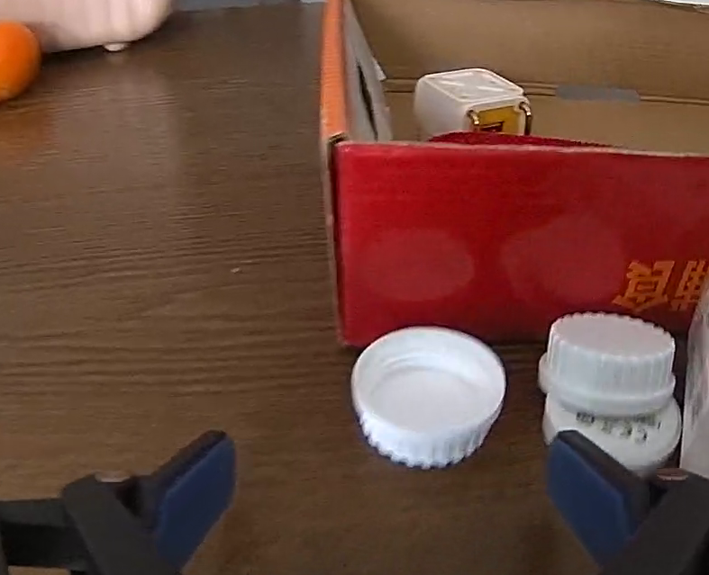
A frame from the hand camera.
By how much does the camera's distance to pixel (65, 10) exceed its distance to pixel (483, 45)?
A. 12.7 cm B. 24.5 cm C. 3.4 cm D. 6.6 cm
D
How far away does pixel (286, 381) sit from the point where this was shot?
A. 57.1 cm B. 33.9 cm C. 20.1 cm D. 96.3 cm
C
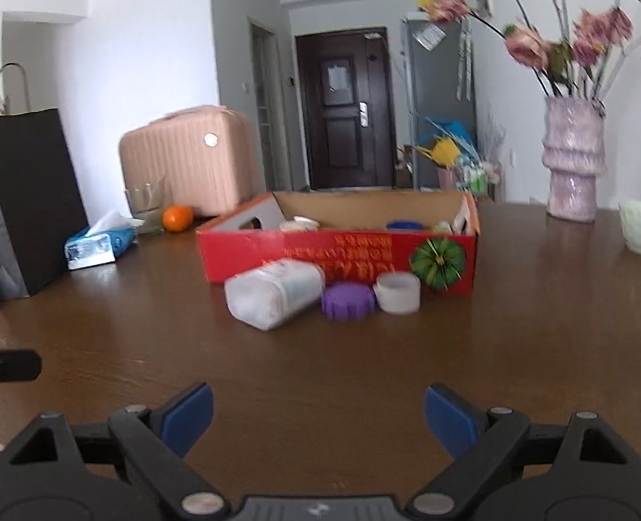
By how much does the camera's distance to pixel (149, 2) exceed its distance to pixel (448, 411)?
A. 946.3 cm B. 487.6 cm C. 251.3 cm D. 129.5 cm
C
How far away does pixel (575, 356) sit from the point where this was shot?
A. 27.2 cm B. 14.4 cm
A
